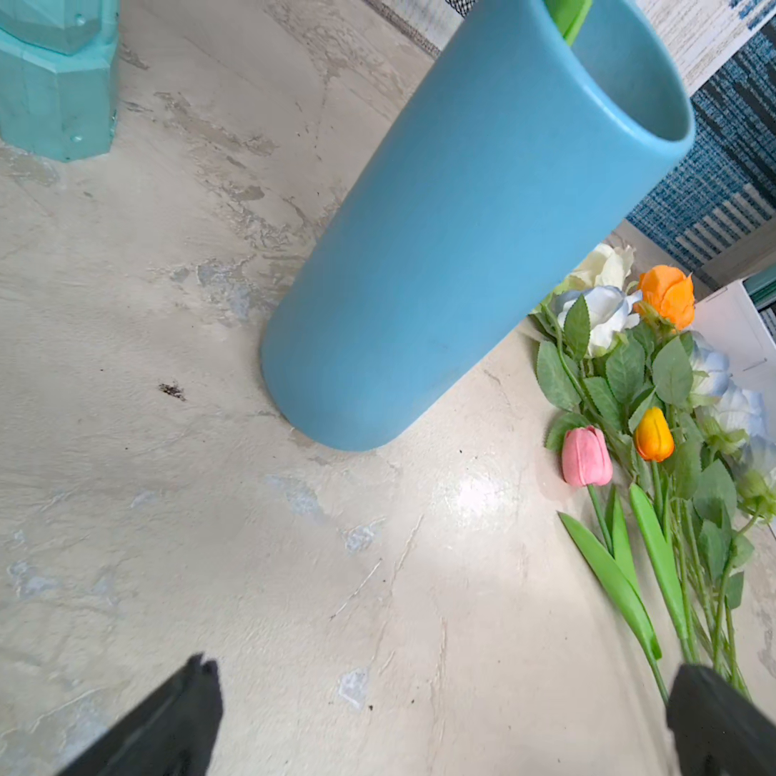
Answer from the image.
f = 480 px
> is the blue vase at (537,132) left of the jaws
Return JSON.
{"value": false}
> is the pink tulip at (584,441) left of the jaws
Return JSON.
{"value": false}
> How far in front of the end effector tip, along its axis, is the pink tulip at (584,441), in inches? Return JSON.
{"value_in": 9.6}
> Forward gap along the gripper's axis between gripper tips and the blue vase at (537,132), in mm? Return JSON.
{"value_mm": 80}
